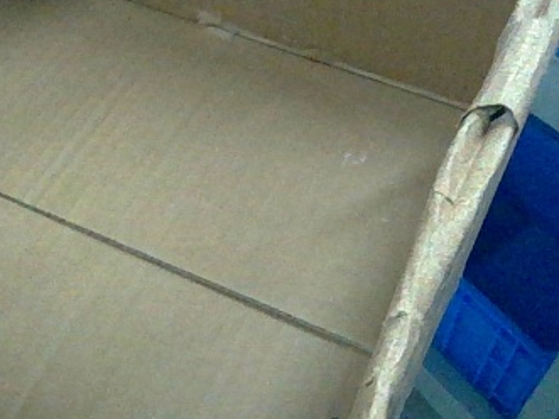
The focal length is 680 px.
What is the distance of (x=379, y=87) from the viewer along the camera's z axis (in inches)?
14.40

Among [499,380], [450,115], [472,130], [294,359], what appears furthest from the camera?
[499,380]

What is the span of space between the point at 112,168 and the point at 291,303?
0.115 m

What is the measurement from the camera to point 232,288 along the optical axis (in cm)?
30.1

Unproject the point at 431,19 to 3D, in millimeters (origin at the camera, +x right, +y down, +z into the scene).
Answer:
(70, -87, 325)

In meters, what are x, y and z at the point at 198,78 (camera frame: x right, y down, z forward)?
(-0.043, -0.069, 0.373)

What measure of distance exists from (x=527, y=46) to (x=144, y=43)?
30.4 centimetres

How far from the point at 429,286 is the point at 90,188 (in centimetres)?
26.5

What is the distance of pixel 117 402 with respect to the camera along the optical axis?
0.273 meters

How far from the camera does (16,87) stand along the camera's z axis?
1.221ft

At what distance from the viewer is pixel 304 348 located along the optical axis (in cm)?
28.4

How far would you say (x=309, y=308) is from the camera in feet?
0.967

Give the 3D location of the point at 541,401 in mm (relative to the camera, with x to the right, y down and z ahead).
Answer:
(287, 210, 720)

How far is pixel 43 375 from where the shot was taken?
0.281 meters

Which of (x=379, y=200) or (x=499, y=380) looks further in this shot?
(x=499, y=380)

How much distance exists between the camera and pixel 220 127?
354 millimetres

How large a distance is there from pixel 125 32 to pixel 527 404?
1.947 feet

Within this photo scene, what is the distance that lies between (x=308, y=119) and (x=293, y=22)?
52mm

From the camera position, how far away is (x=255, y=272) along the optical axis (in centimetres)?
30.5

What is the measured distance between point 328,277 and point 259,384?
58 mm

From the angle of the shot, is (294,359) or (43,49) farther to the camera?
(43,49)

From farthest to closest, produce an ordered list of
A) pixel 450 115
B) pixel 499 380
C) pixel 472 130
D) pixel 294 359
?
pixel 499 380 → pixel 450 115 → pixel 294 359 → pixel 472 130
